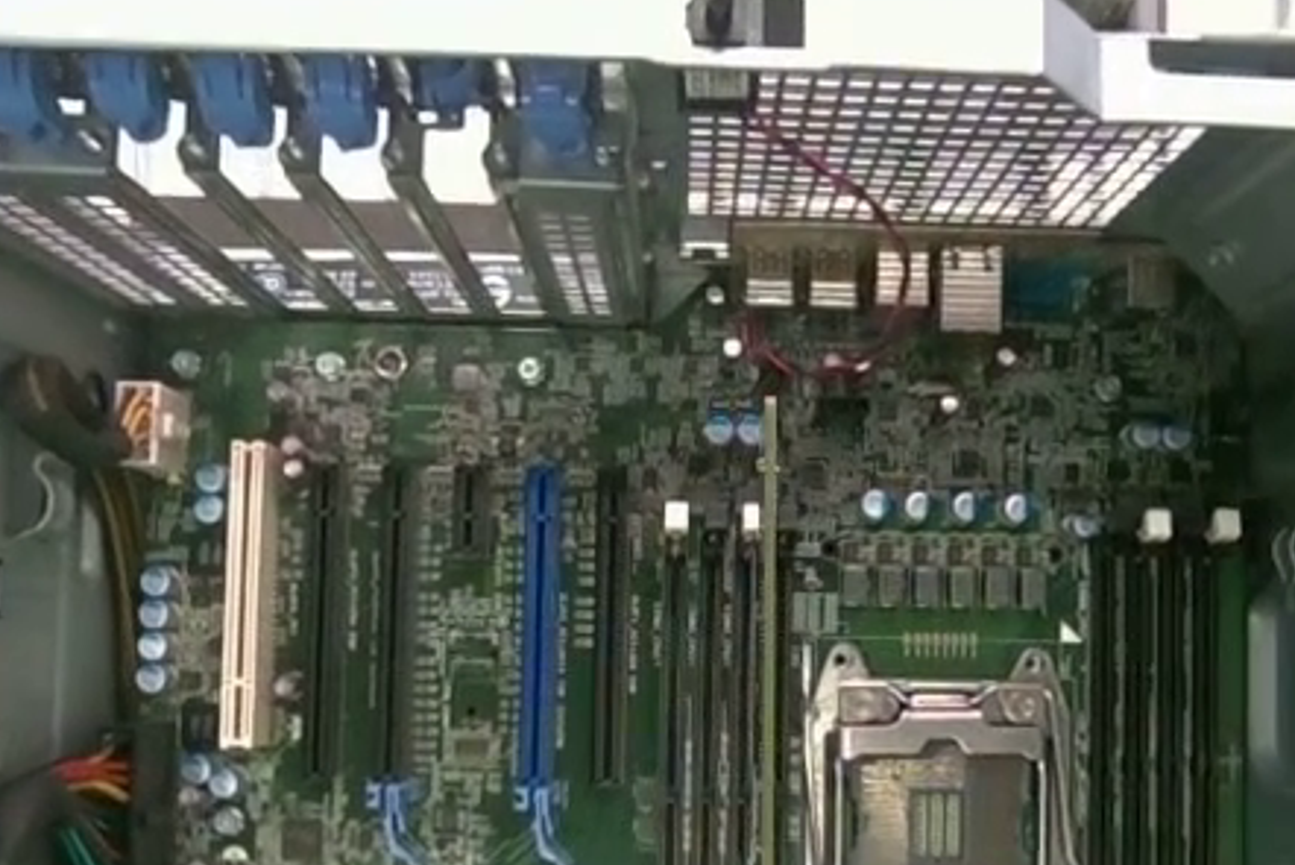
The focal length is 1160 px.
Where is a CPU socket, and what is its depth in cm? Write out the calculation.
Location: (936, 840)
Endpoints: (810, 809), (1067, 809)
Span in the image = 1067 − 810 = 257 px
Real span ≈ 7.5 cm
Distance = focal length × real span ÷ span in the image = 1160 × 7.5 ÷ 257 = 33.9 cm
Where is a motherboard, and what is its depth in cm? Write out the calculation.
Location: (599, 670)
Endpoints: (183, 772), (1241, 698)
Span in the image = √((1241 − 183)² + (772 − 698)²) = 1061 px
Real span ≈ 30.5 cm
Distance = focal length × real span ÷ span in the image = 1160 × 30.5 ÷ 1061 = 33.3 cm
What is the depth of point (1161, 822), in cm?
33.4
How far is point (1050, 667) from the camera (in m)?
0.336
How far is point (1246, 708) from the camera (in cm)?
33.7
